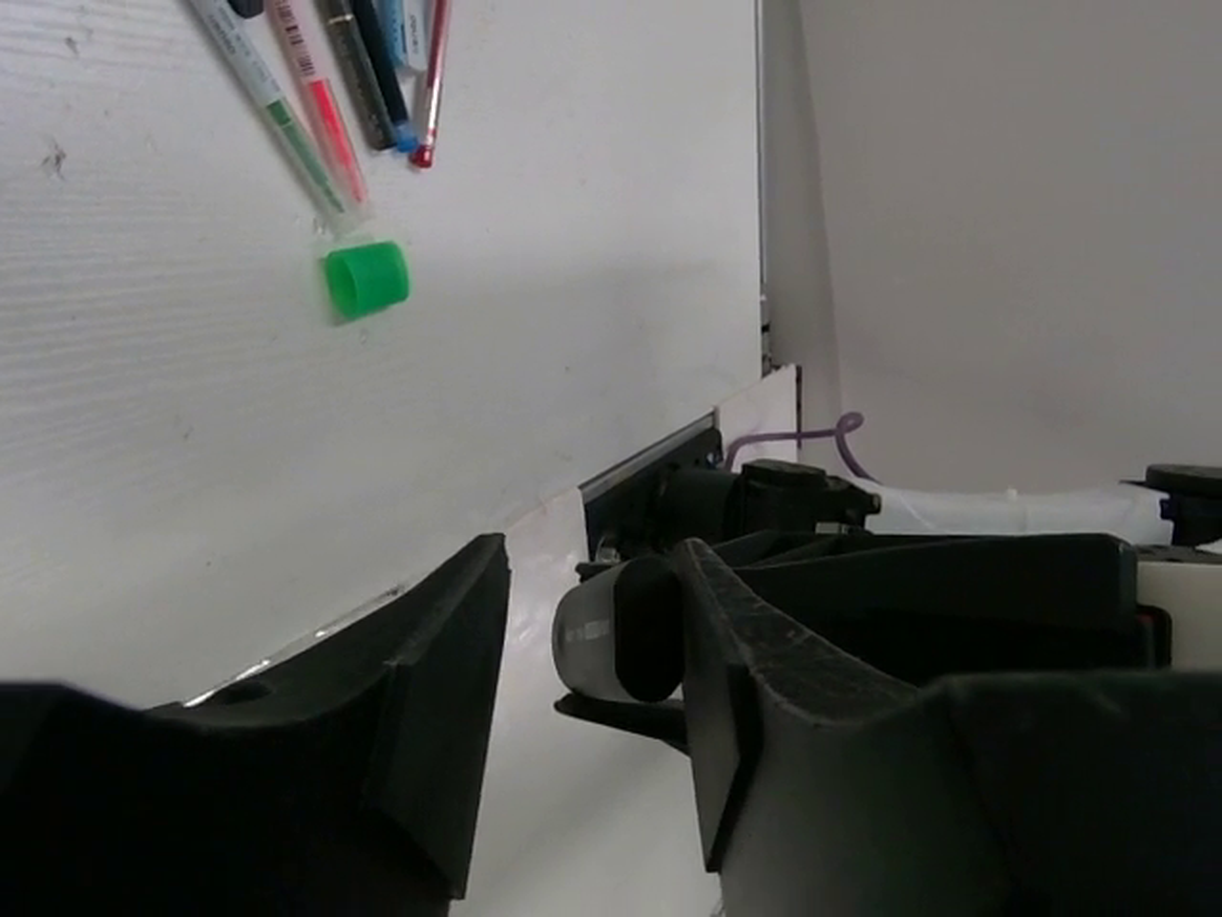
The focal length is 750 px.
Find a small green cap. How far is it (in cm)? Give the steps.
Pixel: (367, 276)
Endpoints: (328, 289), (408, 269)
Apparent size = √((408 - 328)² + (289 - 269)²) = 82 px
Real size ≈ 3.3 cm
Depth = focal length × real size / apparent size = 750 × 3.3 / 82 = 30.2 cm
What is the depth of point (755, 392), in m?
0.698
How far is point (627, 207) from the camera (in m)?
0.481
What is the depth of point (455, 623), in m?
0.100
